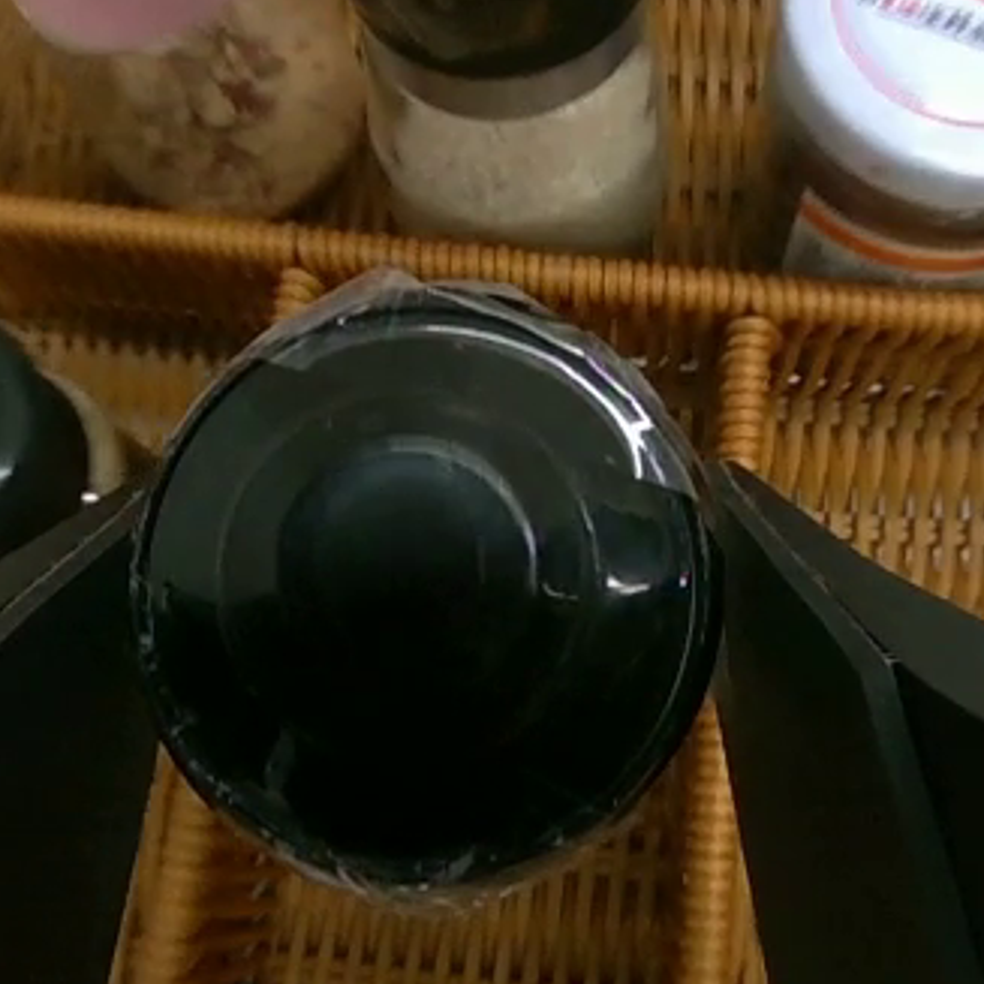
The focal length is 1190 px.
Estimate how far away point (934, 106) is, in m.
0.17
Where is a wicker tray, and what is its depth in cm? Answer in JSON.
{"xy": [961, 347], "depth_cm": 21.2}
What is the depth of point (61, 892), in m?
0.10
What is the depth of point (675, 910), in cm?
19.5
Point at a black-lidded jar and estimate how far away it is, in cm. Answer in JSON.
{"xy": [428, 513], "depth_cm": 10.6}
